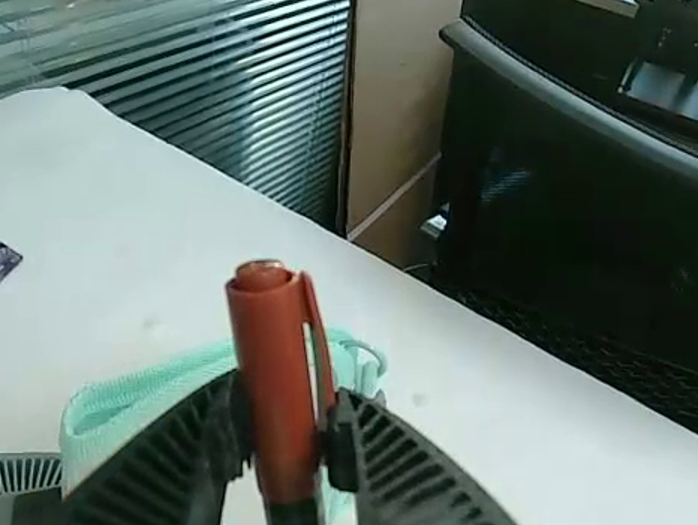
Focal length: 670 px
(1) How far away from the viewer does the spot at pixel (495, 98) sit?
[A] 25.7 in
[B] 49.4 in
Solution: [A] 25.7 in
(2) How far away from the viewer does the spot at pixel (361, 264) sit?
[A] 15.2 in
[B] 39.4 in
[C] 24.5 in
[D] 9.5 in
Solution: [C] 24.5 in
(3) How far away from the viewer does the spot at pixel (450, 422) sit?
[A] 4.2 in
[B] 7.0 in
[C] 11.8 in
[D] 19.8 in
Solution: [D] 19.8 in
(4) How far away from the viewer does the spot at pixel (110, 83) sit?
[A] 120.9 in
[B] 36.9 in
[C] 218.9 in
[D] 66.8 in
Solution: [B] 36.9 in
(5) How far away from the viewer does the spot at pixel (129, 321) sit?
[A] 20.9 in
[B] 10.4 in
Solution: [A] 20.9 in
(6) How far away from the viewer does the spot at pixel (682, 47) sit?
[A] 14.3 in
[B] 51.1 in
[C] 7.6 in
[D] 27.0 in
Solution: [B] 51.1 in
